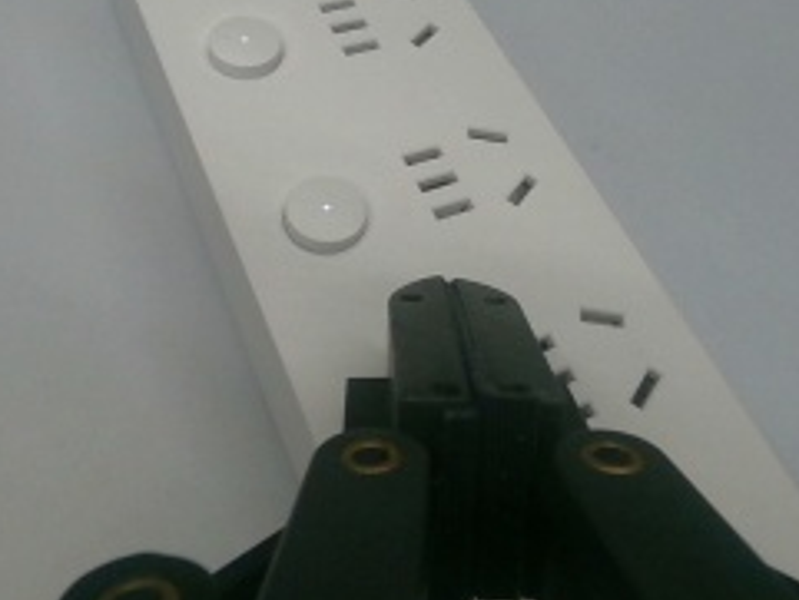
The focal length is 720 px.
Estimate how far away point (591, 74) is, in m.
0.202
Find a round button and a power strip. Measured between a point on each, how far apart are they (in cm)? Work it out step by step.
Round button: pixel (326, 210), depth ≈ 13.2 cm
Power strip: pixel (379, 111), depth ≈ 14.6 cm
Offset across the image ≈ 2.4 cm
Depth offset = 14.6 − 13.2 = 1.4 cm
Total distance = √(offset across the image² + depth offset²) = √(2.4² + 1.4²) = 2.8 cm
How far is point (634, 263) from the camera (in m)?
0.133
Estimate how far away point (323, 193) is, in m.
0.133
